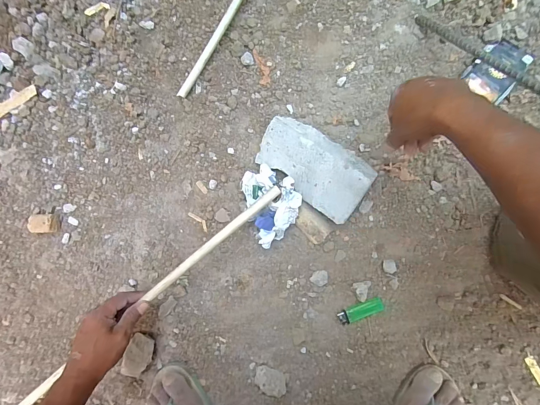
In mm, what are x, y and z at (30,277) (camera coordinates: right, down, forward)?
(-489, 153, 627)

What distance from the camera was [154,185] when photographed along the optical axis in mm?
598

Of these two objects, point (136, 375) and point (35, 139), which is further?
point (35, 139)

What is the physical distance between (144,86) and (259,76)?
0.232 metres

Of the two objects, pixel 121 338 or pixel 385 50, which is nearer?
pixel 121 338

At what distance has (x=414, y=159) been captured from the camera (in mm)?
563

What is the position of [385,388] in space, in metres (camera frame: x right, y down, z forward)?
(0.200, 0.322, 0.534)

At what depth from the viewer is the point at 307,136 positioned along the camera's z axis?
514mm

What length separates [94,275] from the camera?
60.6 cm

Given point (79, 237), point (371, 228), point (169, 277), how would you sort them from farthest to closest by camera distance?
point (79, 237) > point (371, 228) > point (169, 277)

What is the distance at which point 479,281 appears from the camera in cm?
54.0

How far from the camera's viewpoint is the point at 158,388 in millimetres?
550

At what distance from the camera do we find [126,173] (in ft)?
1.965

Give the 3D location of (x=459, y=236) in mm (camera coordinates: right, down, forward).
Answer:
(336, 60, 545)

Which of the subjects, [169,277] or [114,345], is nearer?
[114,345]

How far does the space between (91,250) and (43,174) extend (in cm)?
18.6

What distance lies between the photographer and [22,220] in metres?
0.627

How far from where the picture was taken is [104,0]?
633 mm

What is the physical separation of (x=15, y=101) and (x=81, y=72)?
149mm

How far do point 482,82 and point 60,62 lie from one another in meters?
0.807

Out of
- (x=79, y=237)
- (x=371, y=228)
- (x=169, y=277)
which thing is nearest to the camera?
(x=169, y=277)

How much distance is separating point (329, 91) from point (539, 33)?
382mm

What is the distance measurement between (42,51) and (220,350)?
696 mm
